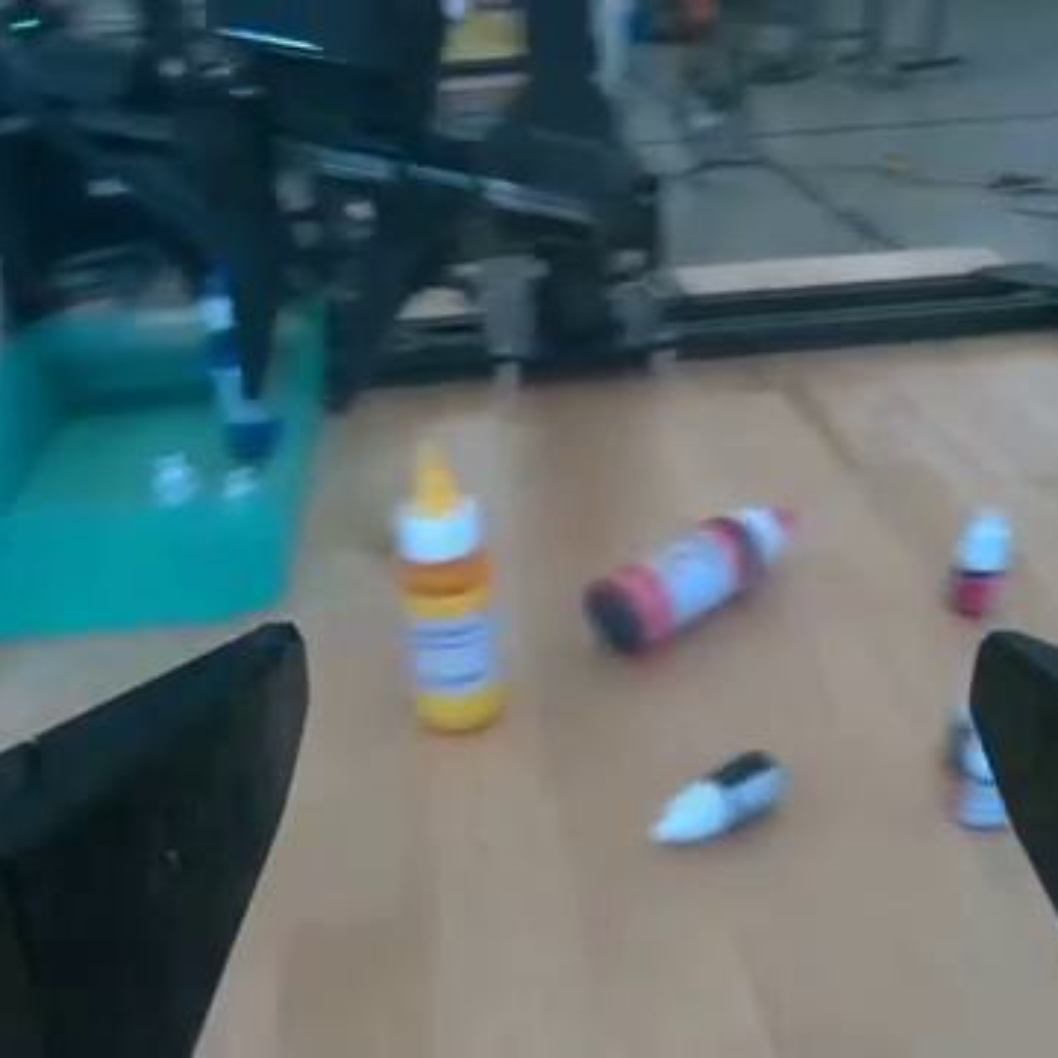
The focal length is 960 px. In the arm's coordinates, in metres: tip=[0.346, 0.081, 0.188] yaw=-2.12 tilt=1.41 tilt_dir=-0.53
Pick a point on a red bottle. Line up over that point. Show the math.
Red bottle: at (683, 574)
Going straight down, the gripper lands: below the picture
Gap right in the picture: about 0.031 m
Gap up in the picture: about 0.263 m
Picture right, in the arm's axes = (cos(yaw), sin(yaw)) = (cos(-2.12), sin(-2.12)) = (-0.522, -0.853)
Picture up, in the arm's axes = (-sin(yaw), cos(yaw)) = (0.853, -0.522)
Move = gap right * picture right + gap up * picture up = 0.031 * (-0.522, -0.853) + 0.263 * (0.853, -0.522) = (0.208, -0.164) m
New position = tip + move = (0.346, 0.081) + (0.208, -0.164) = (0.554, -0.083) m
Distance to move = sqrt(0.208^2 + (-0.164)^2) = 0.265 m
Lined up to begin with (within 0.02 m)? 0.265 >= 0.02, so no
